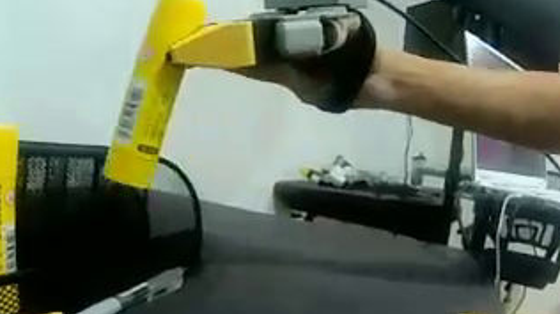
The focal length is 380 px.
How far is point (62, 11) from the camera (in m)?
0.588
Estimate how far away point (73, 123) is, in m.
0.654
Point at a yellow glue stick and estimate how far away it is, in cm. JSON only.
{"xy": [181, 13], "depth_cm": 19.9}
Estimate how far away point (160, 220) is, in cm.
52.0
